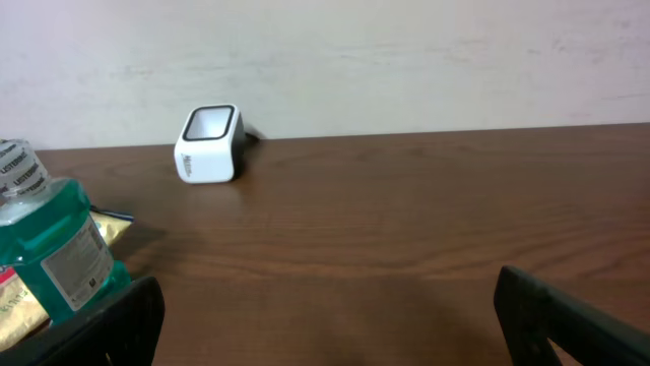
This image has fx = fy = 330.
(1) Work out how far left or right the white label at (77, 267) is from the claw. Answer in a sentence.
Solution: Lining my fingers up with the white label at (77, 267) takes a sideways move of 19.6 centimetres left.
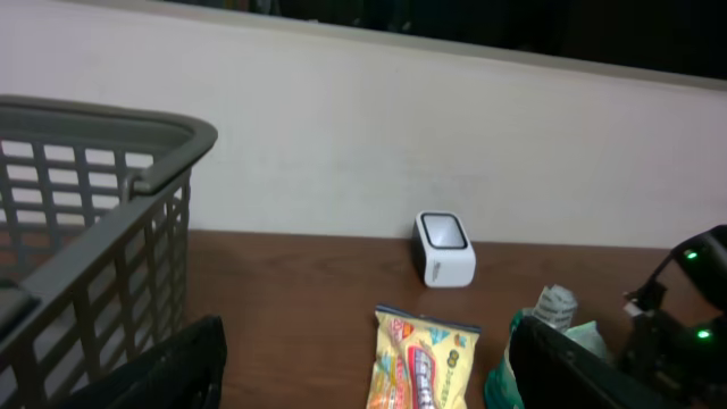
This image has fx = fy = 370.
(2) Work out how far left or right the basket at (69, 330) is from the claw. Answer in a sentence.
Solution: Lining my fingers up with the basket at (69, 330) takes a sideways move of 13.3 centimetres left.
